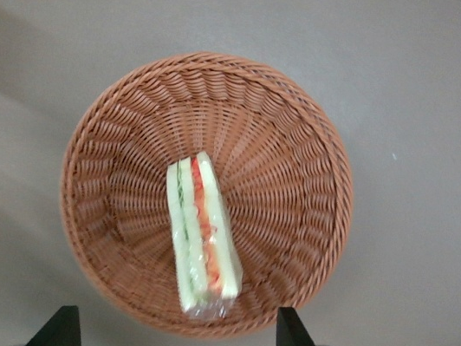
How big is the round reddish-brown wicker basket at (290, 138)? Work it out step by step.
True size ≈ 28.7 cm
Opposite edges: (61, 195), (352, 195)
Size in the image = 352 - 61 = 291 px
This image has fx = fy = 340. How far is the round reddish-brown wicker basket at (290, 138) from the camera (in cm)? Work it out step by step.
Depth = focal length × true size / size in the image = 340 × 28.7 / 291 = 33.5 cm
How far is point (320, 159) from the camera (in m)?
0.331
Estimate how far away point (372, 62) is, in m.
0.339
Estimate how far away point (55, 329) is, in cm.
12.4
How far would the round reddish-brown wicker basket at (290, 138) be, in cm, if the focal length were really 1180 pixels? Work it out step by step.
Depth = focal length × true size / size in the image = 1180 × 28.7 / 291 = 116.4 cm
